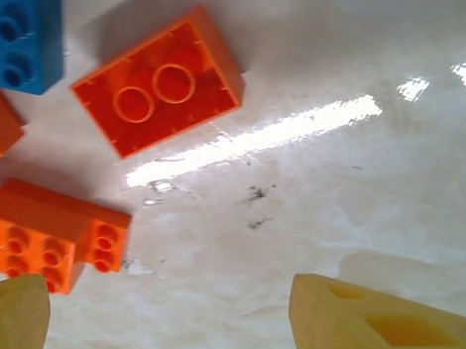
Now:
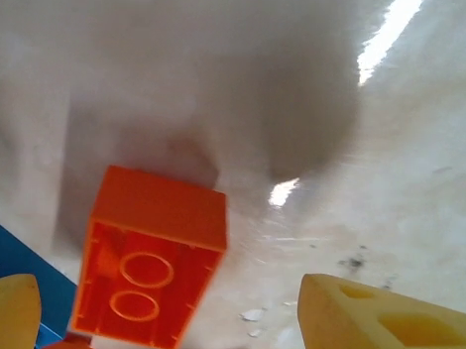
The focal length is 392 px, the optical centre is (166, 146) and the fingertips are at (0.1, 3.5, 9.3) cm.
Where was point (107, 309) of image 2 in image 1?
[111, 93]
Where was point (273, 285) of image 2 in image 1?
[200, 173]
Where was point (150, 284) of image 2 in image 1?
[162, 95]
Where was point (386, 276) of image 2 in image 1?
[266, 216]
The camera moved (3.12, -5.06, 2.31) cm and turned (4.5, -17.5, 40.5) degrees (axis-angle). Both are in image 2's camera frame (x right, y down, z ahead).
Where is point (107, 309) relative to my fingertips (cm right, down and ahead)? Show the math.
Same point in image 1: (111, 93)
Lens distortion: small
Without the rotation = (111, 93) rotated by (-4.5, 17.5, -40.5) degrees = (211, 129)
Shift in y = 129 − 309 = -180 px
Pixels from centre = 129 − 146 = -17 px
Depth = (focal length × move down − pixels from centre × move ahead) ÷ shift = (392 × (-5.06) − (-17) × 2.31) ÷ (-180) = (-1983.52 − (-39.27)) ÷ (-180) = -1944.25 ÷ (-180) = 10.8 cm
Right of the camera = (x − centre x) × depth ÷ focal length = (107 − 166) × 10.8 ÷ 392 = -1.6 cm
Down from the camera = (y − centre y) × depth ÷ focal length = (309 − 146) × 10.8 ÷ 392 = 4.5 cm
Offset = (right, down, depth) − fingertips = (-1.6, 4.5, 10.8) − (0.1, 3.5, 9.3) = (-1.7, 1.0, 1.5) cm
Would closing now pinch that exact spot? maybe
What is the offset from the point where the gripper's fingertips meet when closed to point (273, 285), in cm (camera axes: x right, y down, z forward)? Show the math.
Same point in image 1: (200, 173)
Lens distortion: small
Without the rotation = (200, 173) rotated by (-4.5, 17.5, -40.5) degrees = (340, 131)
Shift in y = 131 − 285 = -154 px
Pixels from centre = 131 − 146 = -15 px
Depth = (focal length × move down − pixels from centre × move ahead) ÷ shift = (392 × (-5.06) − (-15) × 2.31) ÷ (-154) = (-1983.52 − (-34.65)) ÷ (-154) = -1948.87 ÷ (-154) = 12.7 cm
Right of the camera = (x − centre x) × depth ÷ focal length = (273 − 166) × 12.7 ÷ 392 = 3.5 cm
Down from the camera = (y − centre y) × depth ÷ focal length = (285 − 146) × 12.7 ÷ 392 = 4.5 cm
Offset = (right, down, depth) − fingertips = (3.5, 4.5, 12.7) − (0.1, 3.5, 9.3) = (3.4, 1.0, 3.4) cm
Would closing now pinch that exact spot? no
